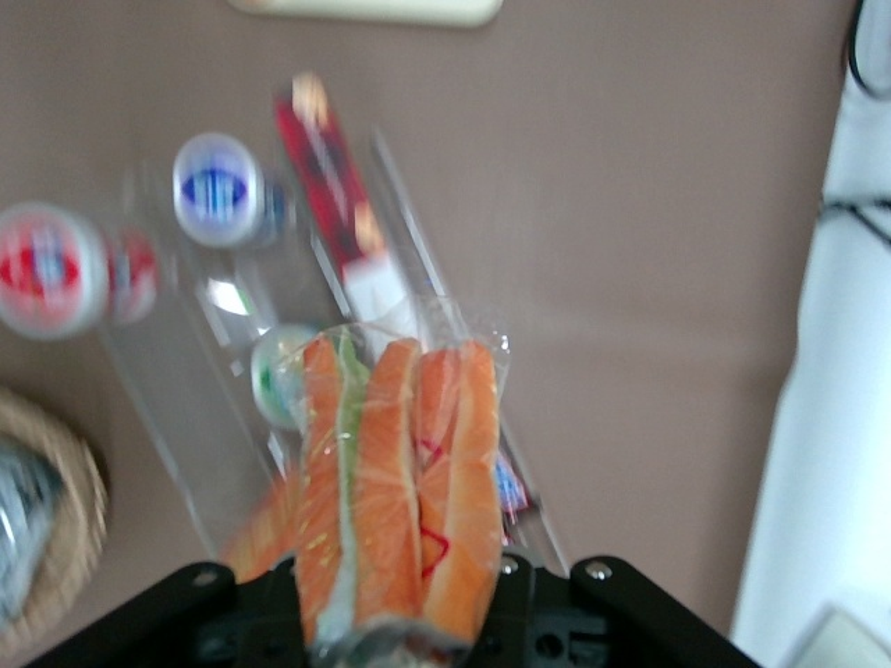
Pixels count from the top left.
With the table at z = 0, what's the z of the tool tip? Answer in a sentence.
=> The tips are 0.383 m up.
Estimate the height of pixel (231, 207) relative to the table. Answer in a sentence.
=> It's 0.169 m up.
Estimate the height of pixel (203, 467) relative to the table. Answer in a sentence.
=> It's 0.000 m up.
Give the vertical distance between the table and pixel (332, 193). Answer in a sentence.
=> It's 0.112 m up.
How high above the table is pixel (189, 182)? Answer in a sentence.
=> Its height is 0.172 m.
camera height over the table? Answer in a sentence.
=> The camera is at 0.533 m.
